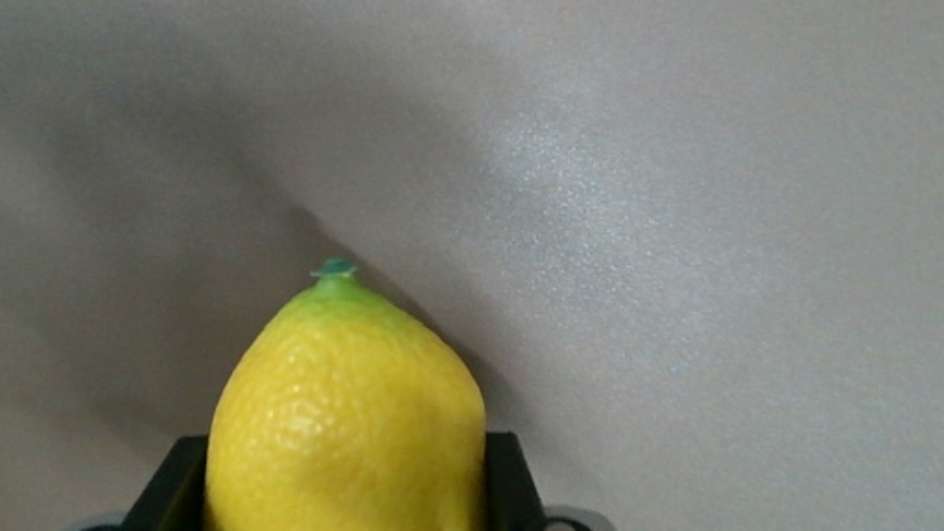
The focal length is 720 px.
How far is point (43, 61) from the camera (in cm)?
16.7
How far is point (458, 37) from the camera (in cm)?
16.6
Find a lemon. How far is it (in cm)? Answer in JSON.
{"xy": [343, 517], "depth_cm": 12.3}
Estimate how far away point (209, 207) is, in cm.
17.1
